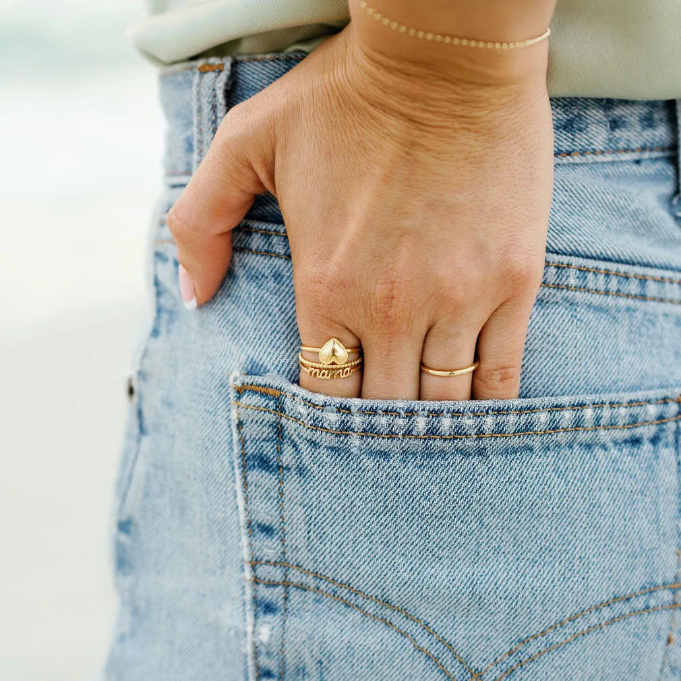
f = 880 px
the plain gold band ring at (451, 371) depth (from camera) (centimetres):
28.1
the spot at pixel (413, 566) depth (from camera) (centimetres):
28.8
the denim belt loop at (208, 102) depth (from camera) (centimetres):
30.5
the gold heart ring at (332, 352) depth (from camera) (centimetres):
27.9
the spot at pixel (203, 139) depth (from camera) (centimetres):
30.8
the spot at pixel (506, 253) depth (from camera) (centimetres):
26.5
